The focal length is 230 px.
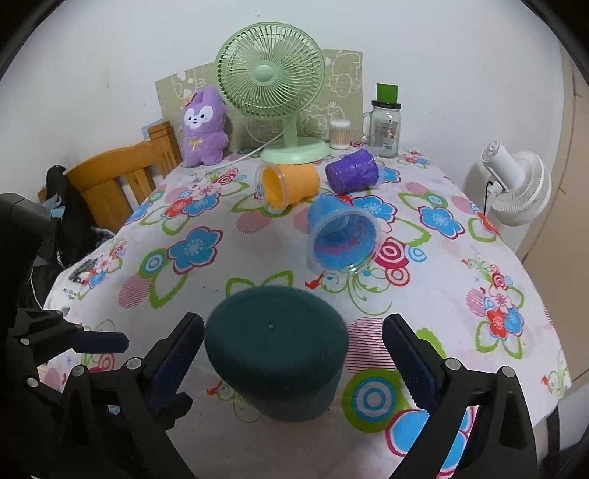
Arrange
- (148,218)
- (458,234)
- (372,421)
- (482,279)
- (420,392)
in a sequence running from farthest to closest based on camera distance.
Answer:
(148,218) > (458,234) > (482,279) > (372,421) > (420,392)

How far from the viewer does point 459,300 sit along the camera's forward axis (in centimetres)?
19.6

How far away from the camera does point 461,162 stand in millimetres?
598

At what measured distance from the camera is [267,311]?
0.09 meters

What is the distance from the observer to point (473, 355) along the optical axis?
0.15 m

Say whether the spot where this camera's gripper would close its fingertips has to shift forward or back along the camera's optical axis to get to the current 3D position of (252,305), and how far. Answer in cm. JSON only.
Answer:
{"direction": "back", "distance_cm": 3.3}

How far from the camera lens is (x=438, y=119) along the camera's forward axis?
513 mm

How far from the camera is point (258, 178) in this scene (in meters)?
0.44

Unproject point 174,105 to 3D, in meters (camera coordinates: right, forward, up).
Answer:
(-0.353, 0.504, 0.438)

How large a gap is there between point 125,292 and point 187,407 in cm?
21.4

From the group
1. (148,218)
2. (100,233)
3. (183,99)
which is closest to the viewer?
(148,218)

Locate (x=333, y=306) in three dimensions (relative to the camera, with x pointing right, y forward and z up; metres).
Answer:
(0.040, 0.215, -0.053)

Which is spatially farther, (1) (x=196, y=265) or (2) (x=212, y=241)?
(2) (x=212, y=241)

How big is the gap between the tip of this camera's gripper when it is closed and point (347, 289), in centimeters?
11.4

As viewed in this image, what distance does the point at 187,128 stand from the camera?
0.49m

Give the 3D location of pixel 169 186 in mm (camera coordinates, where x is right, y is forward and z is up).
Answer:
(-300, 476, 157)

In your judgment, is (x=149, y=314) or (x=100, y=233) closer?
(x=149, y=314)

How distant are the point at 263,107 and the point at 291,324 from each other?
0.42 m

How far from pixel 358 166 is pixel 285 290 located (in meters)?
0.30

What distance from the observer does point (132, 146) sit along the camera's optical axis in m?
0.54

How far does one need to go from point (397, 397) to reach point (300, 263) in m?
0.18

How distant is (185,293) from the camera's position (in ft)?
0.79

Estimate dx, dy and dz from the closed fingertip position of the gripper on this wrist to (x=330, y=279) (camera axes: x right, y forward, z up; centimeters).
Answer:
(3.9, 11.1, 0.7)

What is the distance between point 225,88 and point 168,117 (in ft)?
1.02

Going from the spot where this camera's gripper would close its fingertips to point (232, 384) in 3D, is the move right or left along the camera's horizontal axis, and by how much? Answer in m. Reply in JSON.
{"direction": "left", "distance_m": 0.026}

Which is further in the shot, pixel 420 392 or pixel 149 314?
pixel 149 314

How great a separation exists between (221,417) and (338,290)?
0.546 ft
